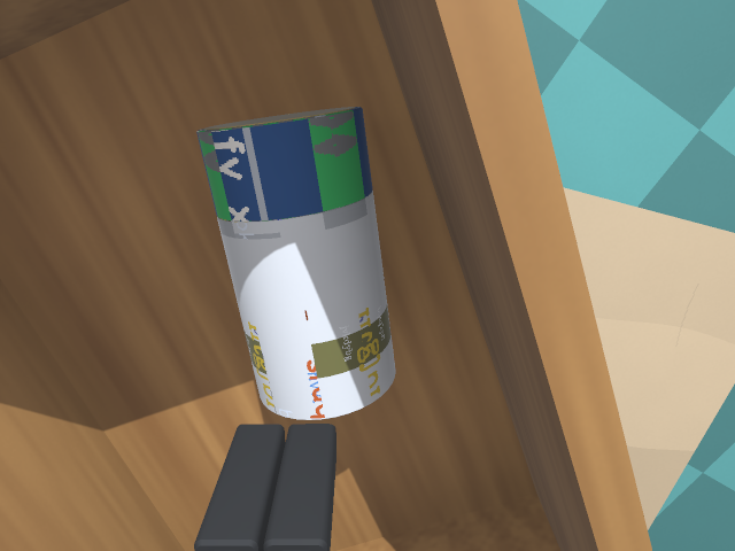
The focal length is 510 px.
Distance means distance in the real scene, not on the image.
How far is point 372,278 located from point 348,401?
2.6cm

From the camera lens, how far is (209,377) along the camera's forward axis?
141 mm

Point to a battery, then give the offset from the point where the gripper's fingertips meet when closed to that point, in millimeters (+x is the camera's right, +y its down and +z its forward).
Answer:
[304,257], offset (2, -32, 7)

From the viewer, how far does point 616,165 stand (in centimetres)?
12.5

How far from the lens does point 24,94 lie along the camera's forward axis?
0.115 meters

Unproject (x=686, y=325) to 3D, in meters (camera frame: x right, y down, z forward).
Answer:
(0.088, 0.014, 0.139)

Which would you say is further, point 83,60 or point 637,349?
point 637,349

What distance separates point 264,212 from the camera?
0.092 meters

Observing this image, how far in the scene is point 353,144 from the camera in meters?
0.095

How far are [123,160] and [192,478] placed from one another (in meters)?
0.095

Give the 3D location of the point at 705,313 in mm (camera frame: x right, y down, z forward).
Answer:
(92, 11, 138)

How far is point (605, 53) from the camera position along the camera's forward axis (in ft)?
0.380

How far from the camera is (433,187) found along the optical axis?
12.3 centimetres

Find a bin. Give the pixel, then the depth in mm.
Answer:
(162,313), 134 mm

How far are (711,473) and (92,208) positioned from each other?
0.639 ft

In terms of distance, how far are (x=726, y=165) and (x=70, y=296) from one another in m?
0.170

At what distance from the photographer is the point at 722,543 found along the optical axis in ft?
0.551

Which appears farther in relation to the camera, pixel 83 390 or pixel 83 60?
pixel 83 390

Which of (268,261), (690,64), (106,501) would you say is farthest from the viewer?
(106,501)
